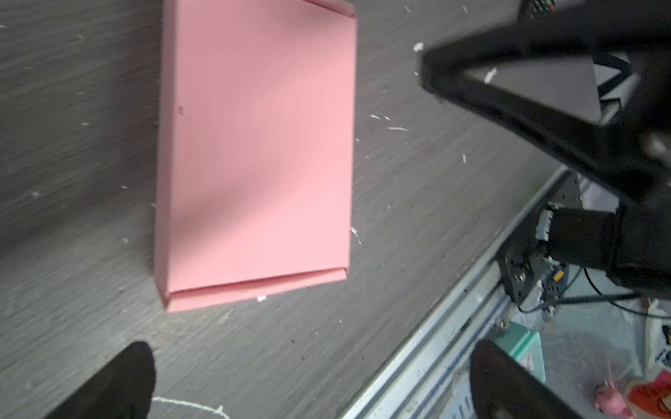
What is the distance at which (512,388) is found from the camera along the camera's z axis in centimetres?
8.4

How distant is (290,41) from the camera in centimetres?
16.4

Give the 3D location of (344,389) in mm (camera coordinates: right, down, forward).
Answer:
(6, 129, 270)

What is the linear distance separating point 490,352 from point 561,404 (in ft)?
0.059

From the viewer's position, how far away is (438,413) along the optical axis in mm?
336

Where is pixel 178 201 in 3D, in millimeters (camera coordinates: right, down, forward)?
(-70, -4, 140)

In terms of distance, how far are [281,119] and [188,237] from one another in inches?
2.77

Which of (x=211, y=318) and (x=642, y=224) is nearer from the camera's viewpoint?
(x=211, y=318)

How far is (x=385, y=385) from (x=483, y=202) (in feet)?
0.643

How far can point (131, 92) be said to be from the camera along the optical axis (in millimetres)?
158

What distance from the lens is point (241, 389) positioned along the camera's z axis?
0.217 m

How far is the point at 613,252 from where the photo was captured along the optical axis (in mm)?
367

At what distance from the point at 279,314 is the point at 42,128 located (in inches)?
6.54

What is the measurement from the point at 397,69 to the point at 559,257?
299 mm

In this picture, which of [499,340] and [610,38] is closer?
[610,38]

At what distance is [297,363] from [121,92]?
0.196 metres

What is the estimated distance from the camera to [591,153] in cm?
11.1

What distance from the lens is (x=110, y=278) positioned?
6.45 inches

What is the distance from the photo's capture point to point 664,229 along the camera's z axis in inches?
12.89

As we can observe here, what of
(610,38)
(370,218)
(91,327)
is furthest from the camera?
(370,218)

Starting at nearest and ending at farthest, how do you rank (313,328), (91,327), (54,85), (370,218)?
1. (54,85)
2. (91,327)
3. (313,328)
4. (370,218)

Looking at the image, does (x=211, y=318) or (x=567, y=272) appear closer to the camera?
(x=211, y=318)

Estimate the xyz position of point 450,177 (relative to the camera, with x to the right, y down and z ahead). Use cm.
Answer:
(10.9, -3.1, 32.5)
